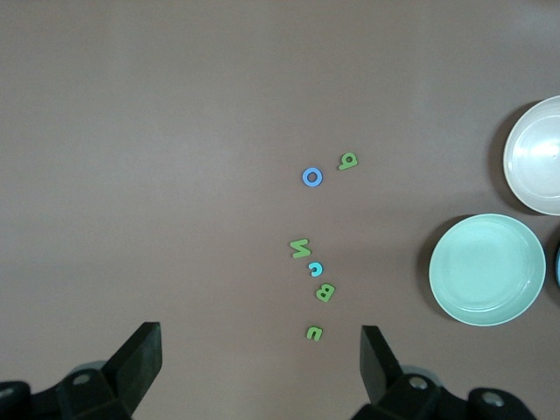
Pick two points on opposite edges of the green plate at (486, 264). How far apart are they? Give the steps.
Actual size ≈ 19.6 cm
Opposite edges: (487, 214), (487, 325)
Size in the image = 325 - 214 = 111 px
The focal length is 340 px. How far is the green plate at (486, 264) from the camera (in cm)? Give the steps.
Depth = focal length × actual size / size in the image = 340 × 19.6 / 111 = 60.0 cm
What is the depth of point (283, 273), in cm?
61.0
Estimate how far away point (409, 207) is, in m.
0.59
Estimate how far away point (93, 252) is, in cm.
61.2
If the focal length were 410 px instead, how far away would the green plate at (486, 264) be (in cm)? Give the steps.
Depth = focal length × actual size / size in the image = 410 × 19.6 / 111 = 72.4 cm
